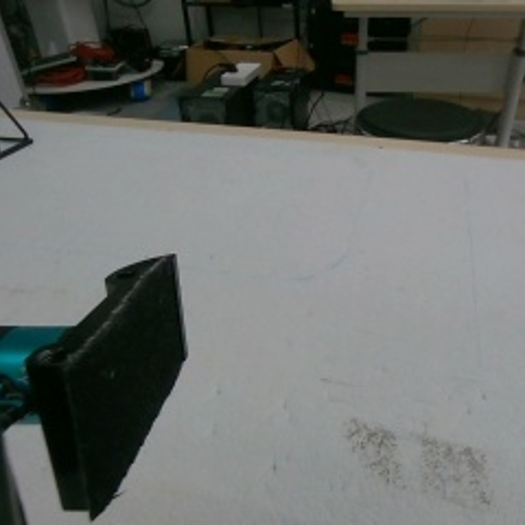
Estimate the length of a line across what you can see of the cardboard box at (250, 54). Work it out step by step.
Real span ≈ 63.1 cm
Edges: (187, 63), (302, 48)
Span in pixels = √((302 - 187)² + (63 - 48)²) = 116 px
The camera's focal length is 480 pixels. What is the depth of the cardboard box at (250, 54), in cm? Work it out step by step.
Depth = focal length · real span / span in pixels = 480 · 63.1 / 116 = 261.1 cm
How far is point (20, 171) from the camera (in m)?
0.374
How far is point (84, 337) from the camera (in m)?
0.068
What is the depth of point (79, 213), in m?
0.319
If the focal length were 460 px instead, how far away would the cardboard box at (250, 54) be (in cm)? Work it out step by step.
Depth = focal length · real span / span in pixels = 460 · 63.1 / 116 = 250.2 cm
